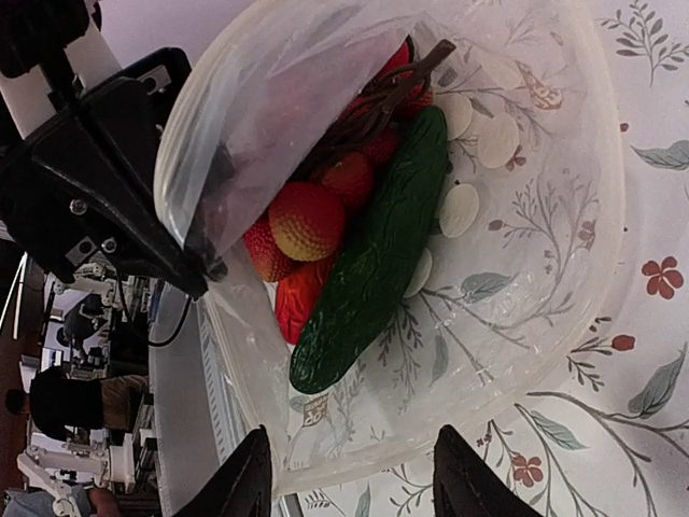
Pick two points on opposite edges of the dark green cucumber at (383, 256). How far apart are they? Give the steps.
Physical size: about 3.7 cm
Edge pixels: (351, 241), (414, 271)
Apparent size = sqrt((414 - 351)^2 + (271 - 241)^2) = 70 px
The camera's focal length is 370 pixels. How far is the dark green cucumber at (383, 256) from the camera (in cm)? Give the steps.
Distance from the camera = focal length * physical size / apparent size = 370 * 3.7 / 70 = 19.6 cm
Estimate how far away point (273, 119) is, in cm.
8.4
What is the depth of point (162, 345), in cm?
69.7
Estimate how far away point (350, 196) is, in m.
0.190
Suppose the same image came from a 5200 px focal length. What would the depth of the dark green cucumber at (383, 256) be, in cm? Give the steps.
Distance from the camera = focal length * physical size / apparent size = 5200 * 3.7 / 70 = 274.9 cm
